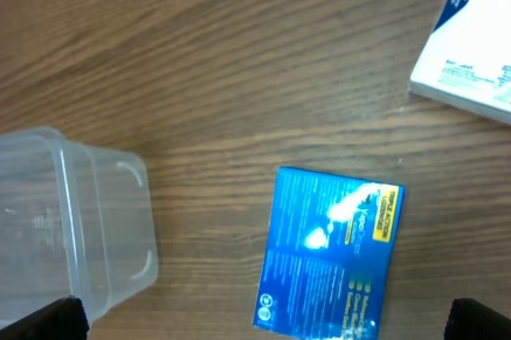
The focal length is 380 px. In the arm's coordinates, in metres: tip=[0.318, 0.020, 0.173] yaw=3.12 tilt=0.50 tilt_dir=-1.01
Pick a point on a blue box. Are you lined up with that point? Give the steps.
Blue box: pixel (336, 212)
Spot straight below the gripper: (330, 231)
Gap right in the image ≈ 0.003 m
Gap up in the image ≈ 0.013 m
Image right, in the arm's axes = (cos(yaw), sin(yaw)) = (cos(3.12), sin(3.12)) = (-1.000, 0.022)
Image up, in the arm's axes = (-sin(yaw), cos(yaw)) = (-0.022, -1.000)
Move = gap right × image right + gap up × image up = 0.003 × (-1.000, 0.022) + 0.013 × (-0.022, -1.000) = (-0.003, -0.013) m
Goal = tip + move = (0.318, 0.020) + (-0.003, -0.013) = (0.315, 0.007) m
Length of the move = √((-0.003)² + (-0.013)²) = 0.013 m
Lined up (within 0.02 m)? 0.013 < 0.02, so yes
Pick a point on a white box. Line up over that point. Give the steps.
White box: pixel (502, 64)
Spot straight below the gripper: (330, 231)
Gap right in the image ≈ 0.092 m
Gap up in the image ≈ 0.097 m
Image right, in the arm's axes = (cos(yaw), sin(yaw)) = (cos(3.12), sin(3.12)) = (-1.000, 0.022)
Image up, in the arm's axes = (-sin(yaw), cos(yaw)) = (-0.022, -1.000)
Move = gap right × image right + gap up × image up = 0.092 × (-1.000, 0.022) + 0.097 × (-0.022, -1.000) = (-0.094, -0.095) m
Goal = tip + move = (0.318, 0.020) + (-0.094, -0.095) = (0.224, -0.075) m
Length of the move = √((-0.094)² + (-0.095)²) = 0.134 m
Lined up before moving (within 0.02 m)? 0.134 ≥ 0.02, so no
